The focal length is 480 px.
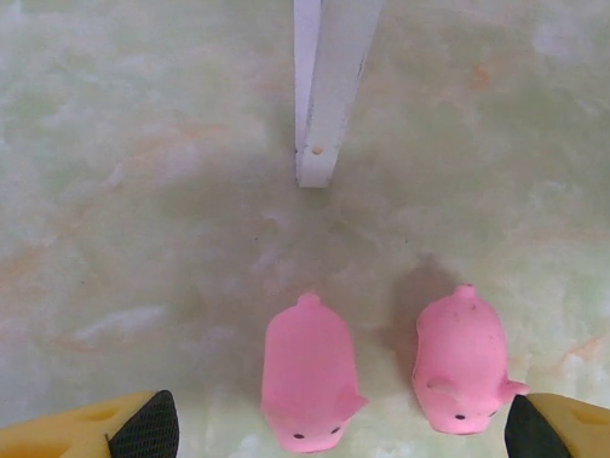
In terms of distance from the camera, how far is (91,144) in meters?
0.18

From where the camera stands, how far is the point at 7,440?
0.07 metres

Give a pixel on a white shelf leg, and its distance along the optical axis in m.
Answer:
[326,69], 0.113 m

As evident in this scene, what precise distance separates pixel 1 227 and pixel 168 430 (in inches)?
4.68

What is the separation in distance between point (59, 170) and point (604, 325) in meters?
0.22

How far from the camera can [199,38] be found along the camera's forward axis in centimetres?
19.9

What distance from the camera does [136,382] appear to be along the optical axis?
0.530 feet

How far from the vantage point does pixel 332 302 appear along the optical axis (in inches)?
6.86

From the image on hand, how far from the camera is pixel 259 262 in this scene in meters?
0.18

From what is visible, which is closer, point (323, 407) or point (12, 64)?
point (323, 407)

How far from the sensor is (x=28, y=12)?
0.639ft

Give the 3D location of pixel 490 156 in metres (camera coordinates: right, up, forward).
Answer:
(0.079, 0.030, 0.196)

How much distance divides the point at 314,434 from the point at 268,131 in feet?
0.37

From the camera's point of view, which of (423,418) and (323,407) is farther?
(423,418)

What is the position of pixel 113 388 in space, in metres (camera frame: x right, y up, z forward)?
(-0.063, -0.053, 0.160)

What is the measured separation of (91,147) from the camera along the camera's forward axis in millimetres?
182

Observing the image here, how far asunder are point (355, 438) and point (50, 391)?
10.2 cm

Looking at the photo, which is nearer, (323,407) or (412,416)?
(323,407)
